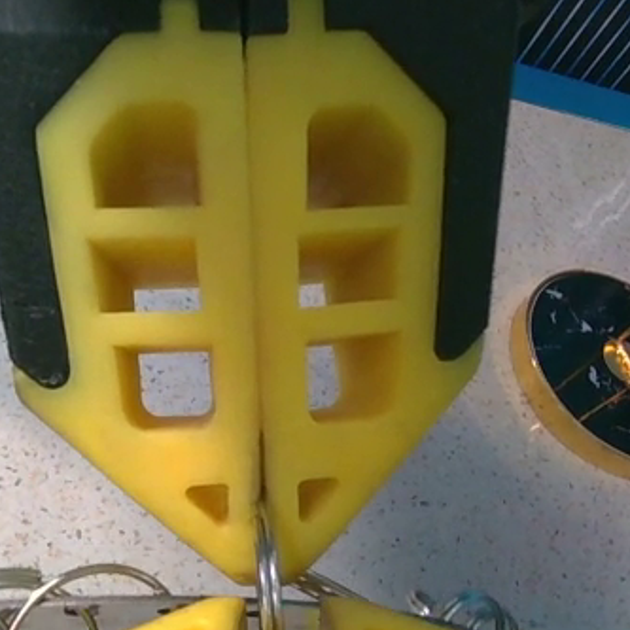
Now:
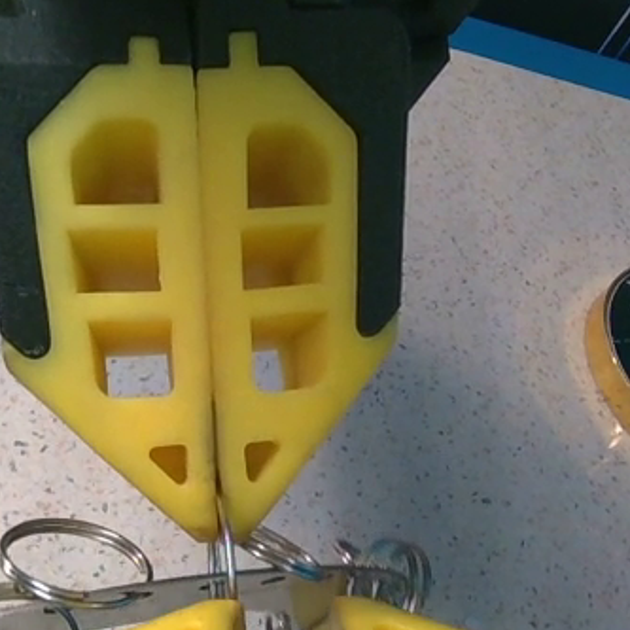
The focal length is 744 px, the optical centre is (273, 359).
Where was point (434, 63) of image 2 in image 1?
moved
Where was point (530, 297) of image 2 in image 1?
hidden
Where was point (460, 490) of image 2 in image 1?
[401, 495]
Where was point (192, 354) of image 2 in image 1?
moved
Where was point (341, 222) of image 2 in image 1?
moved
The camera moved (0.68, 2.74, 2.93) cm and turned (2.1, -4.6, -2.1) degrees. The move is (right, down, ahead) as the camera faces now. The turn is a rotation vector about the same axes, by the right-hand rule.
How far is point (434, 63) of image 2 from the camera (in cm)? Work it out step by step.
Same point in image 1: it moved, so can't triangulate
Estimated depth ≈ 13.2 cm
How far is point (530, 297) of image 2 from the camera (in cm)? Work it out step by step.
Same point in image 1: hidden, so can't triangulate
Estimated depth ≈ 46.5 cm
